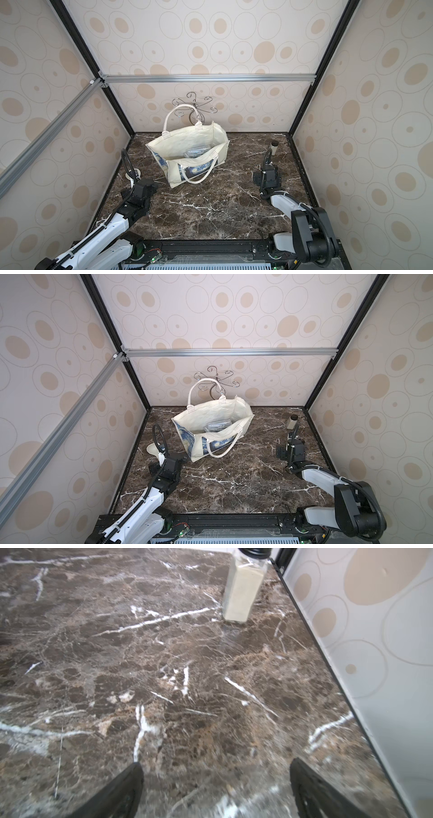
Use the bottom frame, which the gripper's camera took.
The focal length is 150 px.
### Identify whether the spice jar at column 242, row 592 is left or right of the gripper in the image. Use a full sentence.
In this image, the spice jar at column 242, row 592 sits on the gripper's right.

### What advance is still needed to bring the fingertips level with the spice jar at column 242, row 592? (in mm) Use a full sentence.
In the gripper's forward direction, the gap from the tips to the spice jar at column 242, row 592 measures 178 mm.

